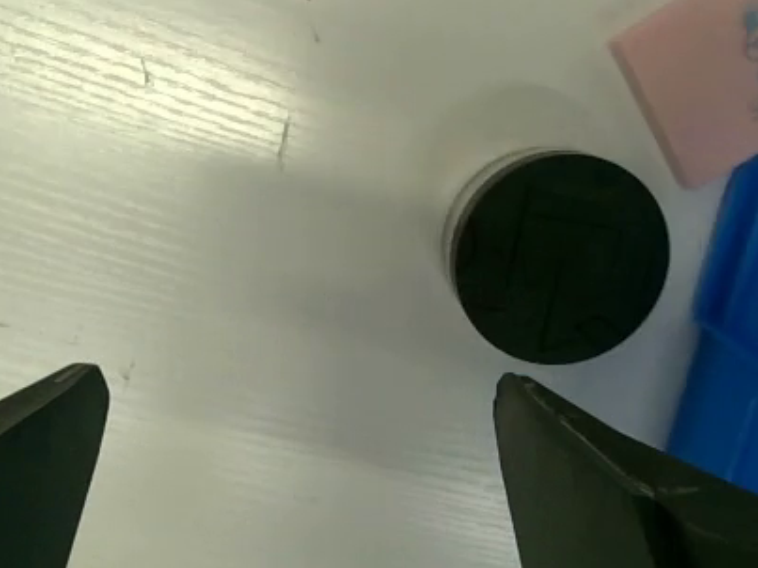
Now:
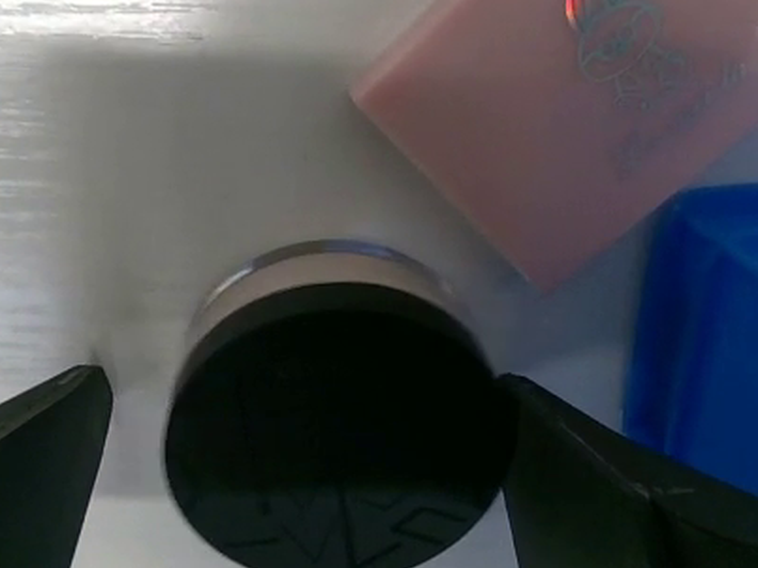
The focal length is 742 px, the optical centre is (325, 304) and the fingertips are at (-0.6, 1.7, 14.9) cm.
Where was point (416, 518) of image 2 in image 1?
[592, 322]
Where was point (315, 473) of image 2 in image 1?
[543, 263]
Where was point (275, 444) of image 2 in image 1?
[527, 235]
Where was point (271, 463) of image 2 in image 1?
[520, 249]
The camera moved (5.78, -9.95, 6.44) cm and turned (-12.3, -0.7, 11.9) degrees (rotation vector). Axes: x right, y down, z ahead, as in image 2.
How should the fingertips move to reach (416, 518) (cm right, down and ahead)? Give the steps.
In image 1: (592, 322)
Lens distortion: small
Without the rotation = (592, 322) rotated by (12.3, 0.7, -11.9) degrees = (590, 103)
Disparity in y = 103 - 518 = -415 px
Pixels from centre = 103 - 304 = -201 px
Depth = (focal length * move down - pixels from centre * move ahead) / disparity = (742 * (-9.95) - (-201) * 6.44) / (-415) = (-7382.9 - (-1294.44)) / (-415) = -6088.46 / (-415) = 14.7 cm
Right of the camera = (x - centre x) * depth / focal length = (416 - 325) * 14.7 / 742 = 1.8 cm
Down from the camera = (y - centre y) * depth / focal length = (518 - 304) * 14.7 / 742 = 4.2 cm
Offset = (right, down, depth) - fingertips = (1.8, 4.2, 14.7) - (-0.6, 1.7, 14.9) = (2.4, 2.5, -0.2) cm
Between the fingers? maybe
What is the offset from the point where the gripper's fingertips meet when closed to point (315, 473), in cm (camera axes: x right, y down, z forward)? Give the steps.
In image 1: (543, 263)
Lens distortion: small
Without the rotation = (543, 263) rotated by (12.3, 0.7, -11.9) degrees = (532, 51)
Disparity in y = 51 - 473 = -422 px
Pixels from centre = 51 - 304 = -253 px
Depth = (focal length * move down - pixels from centre * move ahead) / disparity = (742 * (-9.95) - (-253) * 6.44) / (-422) = (-7382.9 - (-1629.32)) / (-422) = -5753.58 / (-422) = 13.6 cm
Right of the camera = (x - centre x) * depth / focal length = (315 - 325) * 13.6 / 742 = -0.2 cm
Down from the camera = (y - centre y) * depth / focal length = (473 - 304) * 13.6 / 742 = 3.1 cm
Offset = (right, down, depth) - fingertips = (-0.2, 3.1, 13.6) - (-0.6, 1.7, 14.9) = (0.4, 1.4, -1.3) cm
Between the fingers? yes
